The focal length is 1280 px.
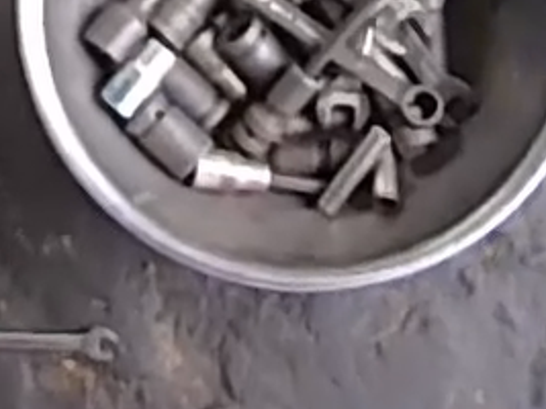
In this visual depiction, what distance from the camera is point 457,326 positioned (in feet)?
2.295

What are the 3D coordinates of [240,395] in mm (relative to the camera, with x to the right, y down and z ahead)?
(-17, 102, 697)

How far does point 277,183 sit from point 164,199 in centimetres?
6.1

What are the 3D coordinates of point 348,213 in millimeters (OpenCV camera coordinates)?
(39, 5, 656)

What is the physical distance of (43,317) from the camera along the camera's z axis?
27.33 inches

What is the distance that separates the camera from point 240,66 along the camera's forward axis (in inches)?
25.65

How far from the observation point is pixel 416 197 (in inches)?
25.64

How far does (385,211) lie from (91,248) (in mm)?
160

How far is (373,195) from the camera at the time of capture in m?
0.650

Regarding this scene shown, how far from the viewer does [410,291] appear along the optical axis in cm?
69.4

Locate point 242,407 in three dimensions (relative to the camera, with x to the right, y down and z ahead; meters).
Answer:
(-0.016, 0.109, 0.698)

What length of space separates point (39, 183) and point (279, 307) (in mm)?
143

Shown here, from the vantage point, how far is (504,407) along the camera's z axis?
0.707 meters

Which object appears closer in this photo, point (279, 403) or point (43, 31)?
point (43, 31)

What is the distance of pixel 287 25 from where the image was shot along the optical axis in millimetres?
645

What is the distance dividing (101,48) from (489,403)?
0.285m

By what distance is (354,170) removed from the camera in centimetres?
65.3

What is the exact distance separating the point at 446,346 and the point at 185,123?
19.0cm

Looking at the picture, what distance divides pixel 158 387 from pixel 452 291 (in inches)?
6.56
